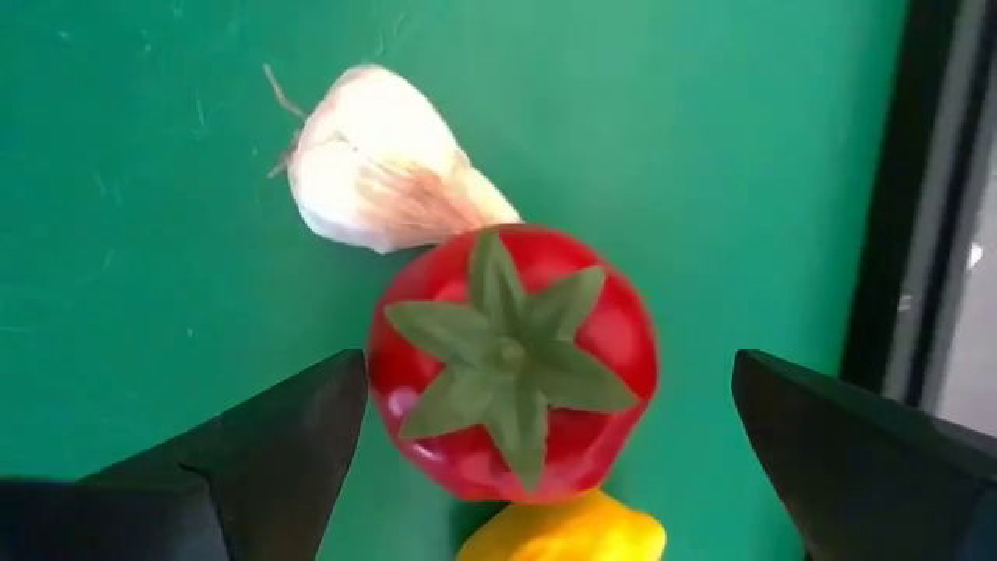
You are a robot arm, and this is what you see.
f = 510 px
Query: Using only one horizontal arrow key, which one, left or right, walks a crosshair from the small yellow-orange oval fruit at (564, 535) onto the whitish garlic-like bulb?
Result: left
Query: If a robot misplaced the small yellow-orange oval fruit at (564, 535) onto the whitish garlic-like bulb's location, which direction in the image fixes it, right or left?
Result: right
